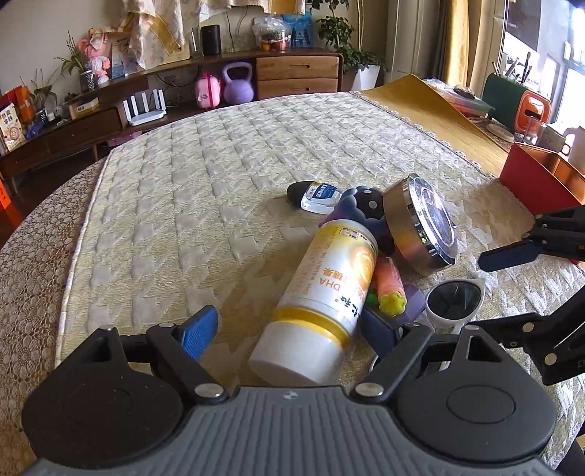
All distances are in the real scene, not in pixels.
distance from pixel (343, 251) to pixel (425, 165) is roughly 9.9 inches
The actual distance between pixel (403, 246) and pixel (399, 301) is close to 1.7 inches.
In this image, the depth of pixel (230, 34) is roughly 53.7 inches.
Measured from the camera, pixel (425, 165) is 12.6 inches away.
The Euclidean distance from pixel (119, 198) to pixel (289, 85) measures 56.5 inches.
In the depth comparison of pixel (289, 85) and pixel (343, 251), the closer one is pixel (343, 251).
